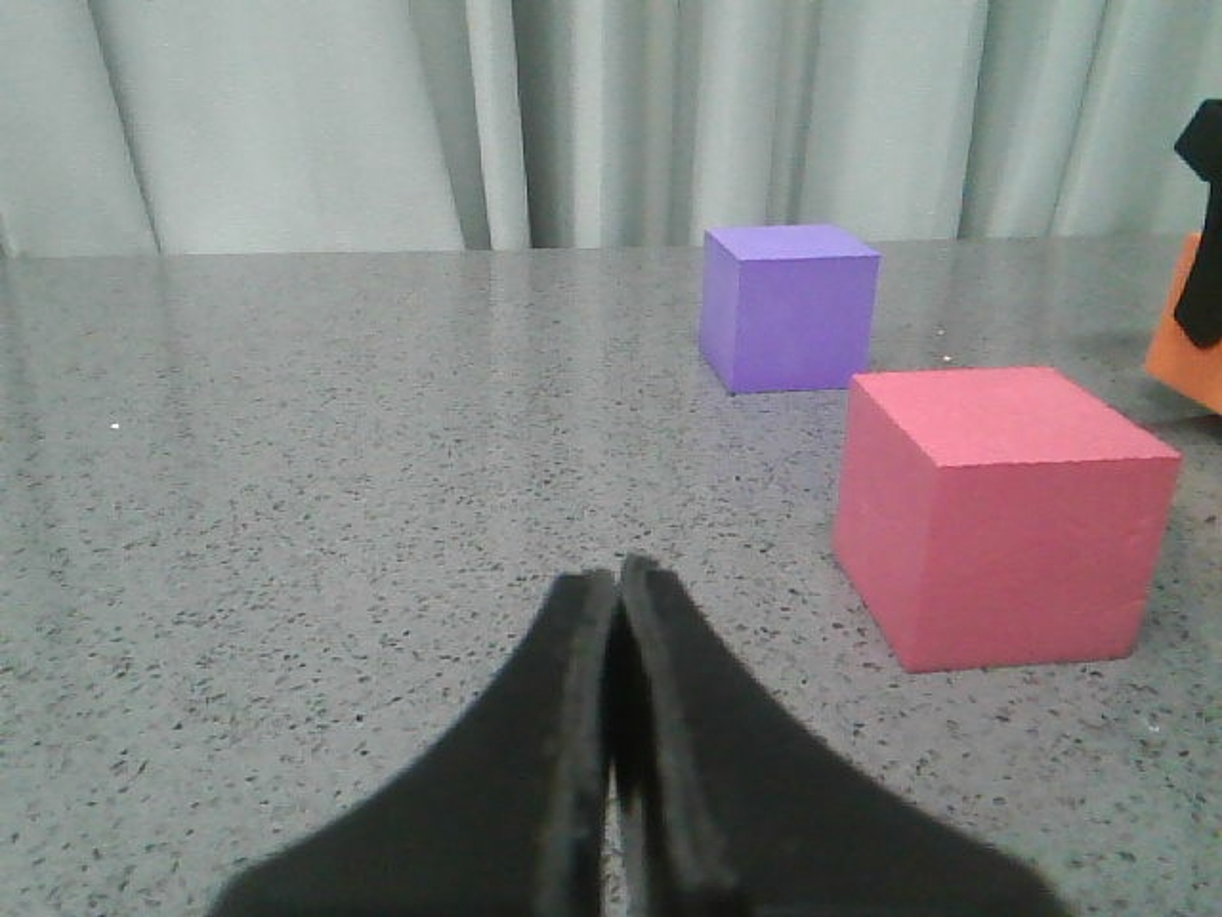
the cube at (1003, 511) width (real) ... 8.7 centimetres
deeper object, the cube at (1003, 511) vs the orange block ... The orange block
